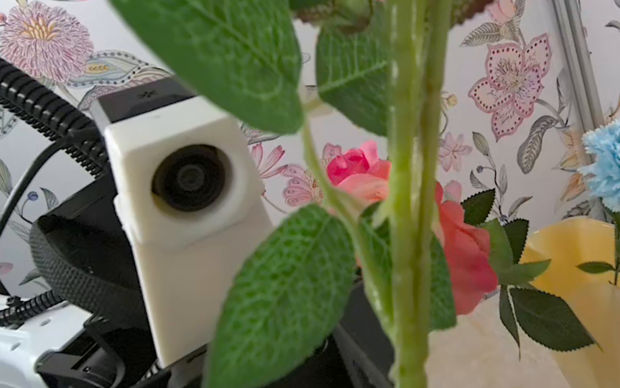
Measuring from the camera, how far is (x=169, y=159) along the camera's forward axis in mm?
134

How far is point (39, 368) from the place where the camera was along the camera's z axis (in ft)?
0.896

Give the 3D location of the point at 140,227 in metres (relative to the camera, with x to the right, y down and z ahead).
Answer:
(-0.042, 0.008, 0.137)

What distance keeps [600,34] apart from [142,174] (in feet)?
2.541

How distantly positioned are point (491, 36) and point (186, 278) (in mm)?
722

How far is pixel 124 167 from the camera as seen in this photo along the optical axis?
0.130 meters

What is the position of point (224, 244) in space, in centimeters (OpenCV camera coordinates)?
(-2.4, 1.4, 15.5)

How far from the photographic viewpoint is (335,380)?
0.167 metres

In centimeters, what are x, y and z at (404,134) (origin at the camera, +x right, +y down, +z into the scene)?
(1.5, -0.9, 7.3)

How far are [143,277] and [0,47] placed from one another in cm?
66.0

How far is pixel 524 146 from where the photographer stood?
0.790 m

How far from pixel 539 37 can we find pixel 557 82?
0.083 meters

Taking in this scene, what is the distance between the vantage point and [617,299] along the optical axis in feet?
1.317

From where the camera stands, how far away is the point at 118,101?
0.156 metres

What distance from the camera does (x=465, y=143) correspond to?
0.782m

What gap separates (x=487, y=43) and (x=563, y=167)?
26.1cm

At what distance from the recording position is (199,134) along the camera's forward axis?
13.4 centimetres
